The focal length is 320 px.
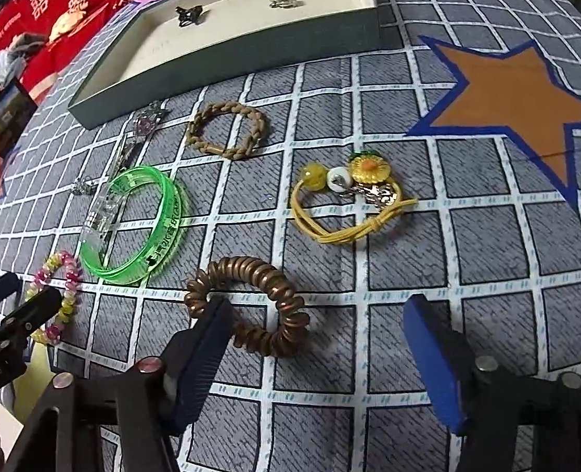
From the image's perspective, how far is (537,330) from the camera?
101mm

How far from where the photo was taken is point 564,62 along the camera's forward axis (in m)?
0.15

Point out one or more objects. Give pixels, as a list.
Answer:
- brown coil hair tie [253,271]
- braided tan bracelet [232,109]

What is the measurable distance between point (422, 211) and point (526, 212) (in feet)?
0.18

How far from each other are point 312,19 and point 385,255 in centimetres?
15.9

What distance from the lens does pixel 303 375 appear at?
124 mm

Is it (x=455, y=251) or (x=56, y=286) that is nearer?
(x=455, y=251)

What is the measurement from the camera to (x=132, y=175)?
19.7 cm

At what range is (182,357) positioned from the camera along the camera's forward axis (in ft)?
0.26

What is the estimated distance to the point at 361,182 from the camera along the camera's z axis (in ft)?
0.48

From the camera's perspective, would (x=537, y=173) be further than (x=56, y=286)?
No

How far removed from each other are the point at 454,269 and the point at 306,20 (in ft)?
0.58

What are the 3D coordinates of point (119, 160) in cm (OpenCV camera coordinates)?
(-13.0, -5.5, 21.3)

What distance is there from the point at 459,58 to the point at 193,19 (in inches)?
11.69

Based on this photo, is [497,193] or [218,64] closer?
[497,193]

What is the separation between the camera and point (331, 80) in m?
0.19

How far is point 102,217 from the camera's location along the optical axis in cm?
19.0

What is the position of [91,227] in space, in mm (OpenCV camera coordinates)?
(-132, -4, 182)
